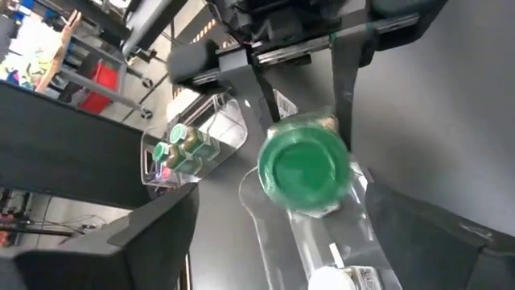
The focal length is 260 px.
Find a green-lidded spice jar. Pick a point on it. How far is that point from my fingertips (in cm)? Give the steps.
Where the fingertips would meet: pixel (284, 192), depth ~ 11.0 cm
Green-lidded spice jar: pixel (197, 143), depth ~ 55.8 cm
Ahead = object depth - fingertip depth = 55.8 - 11.0 = 44.8 cm
Right of the fingertips ~ -14.3 cm
Down from the fingertips ~ -2.7 cm
Distance = sqrt(ahead**2 + right**2 + down**2) = sqrt(44.8**2 + (-14.3)**2 + (-2.7)**2) = 47.1 cm
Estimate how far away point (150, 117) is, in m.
2.908
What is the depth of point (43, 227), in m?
2.961
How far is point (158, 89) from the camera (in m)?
3.022
